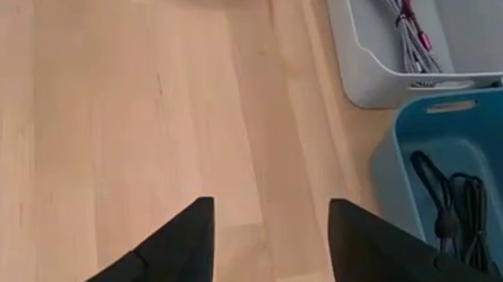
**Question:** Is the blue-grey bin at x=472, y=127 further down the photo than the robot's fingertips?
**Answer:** No.

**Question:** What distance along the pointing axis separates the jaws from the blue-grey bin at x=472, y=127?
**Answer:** The forward distance from the fingertips along the gripper's axis to the blue-grey bin is 27.4 centimetres.

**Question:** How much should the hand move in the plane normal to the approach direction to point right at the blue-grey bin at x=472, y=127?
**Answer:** To line the gripper up with the blue-grey bin at x=472, y=127 in its own frame, it should move 20.5 centimetres right and 6.8 centimetres down.

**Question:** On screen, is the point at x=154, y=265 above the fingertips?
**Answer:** No.

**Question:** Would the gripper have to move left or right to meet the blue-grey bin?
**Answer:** Horizontally, the blue-grey bin is offset from the gripper to the right.

